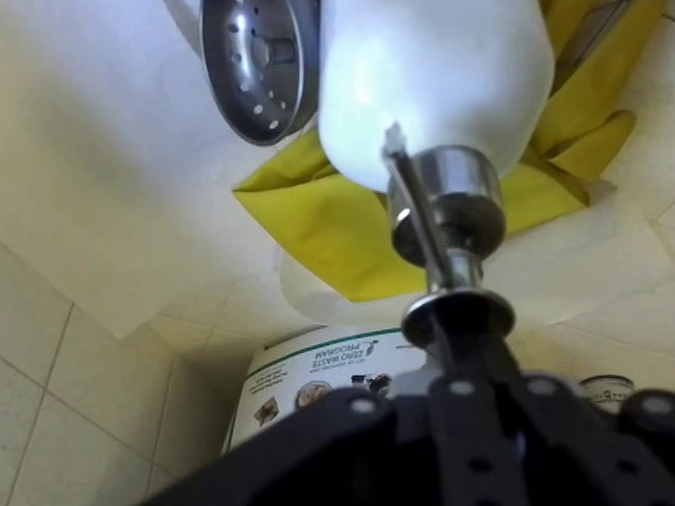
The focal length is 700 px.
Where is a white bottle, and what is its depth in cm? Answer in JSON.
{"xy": [437, 59], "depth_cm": 18.9}
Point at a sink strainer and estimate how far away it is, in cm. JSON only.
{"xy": [259, 2], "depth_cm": 31.3}
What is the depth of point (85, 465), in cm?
43.2
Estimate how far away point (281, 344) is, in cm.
52.5
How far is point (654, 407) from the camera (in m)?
0.119
